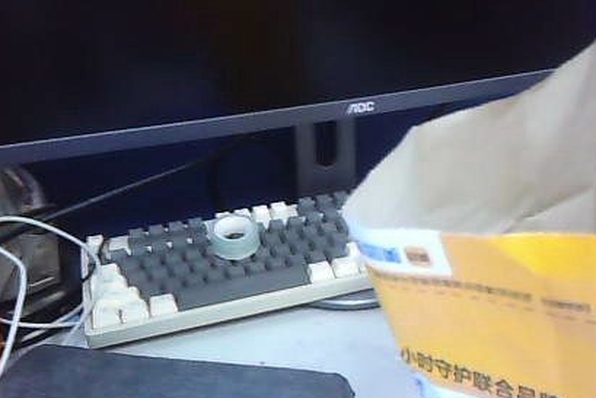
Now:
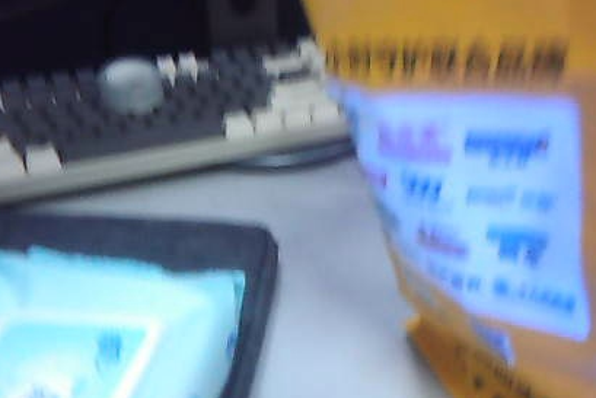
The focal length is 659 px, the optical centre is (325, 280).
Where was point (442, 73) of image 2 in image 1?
[481, 387]
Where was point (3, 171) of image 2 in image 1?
[131, 313]
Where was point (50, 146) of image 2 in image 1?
[169, 294]
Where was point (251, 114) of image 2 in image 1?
[331, 261]
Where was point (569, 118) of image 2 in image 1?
out of view
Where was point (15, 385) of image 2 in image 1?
out of view
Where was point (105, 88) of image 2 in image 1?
[213, 240]
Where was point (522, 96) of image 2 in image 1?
out of view
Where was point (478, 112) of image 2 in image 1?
out of view
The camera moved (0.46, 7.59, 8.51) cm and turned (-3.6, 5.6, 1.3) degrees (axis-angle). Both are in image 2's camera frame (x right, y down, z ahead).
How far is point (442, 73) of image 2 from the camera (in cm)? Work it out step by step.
In image 1: (481, 387)
Lens distortion: small
With the camera's turn undone = (481, 387) rotated by (3.6, -5.6, -1.3) degrees = (415, 341)
Shift in y = 341 - 73 = 268 px
Pixels from centre = 341 - 280 = 61 px
Depth = (focal length × move down - pixels from centre × move ahead) / shift = (659 × 7.59 - 61 × 8.51) / 268 = (5001.81 - 519.11) / 268 = 4482.7 / 268 = 16.7 cm
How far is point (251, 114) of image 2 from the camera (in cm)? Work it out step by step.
In image 1: (331, 261)
Lens distortion: small
With the camera's turn undone = (331, 261) rotated by (3.6, -5.6, -1.3) degrees = (265, 220)
Shift in y = 220 - 114 = 106 px
Pixels from centre = 220 - 280 = -60 px
Depth = (focal length × move down - pixels from centre × move ahead) / shift = (659 × 7.59 - (-60) × 8.51) / 106 = (5001.81 - (-510.6)) / 106 = 5512.41 / 106 = 52.0 cm
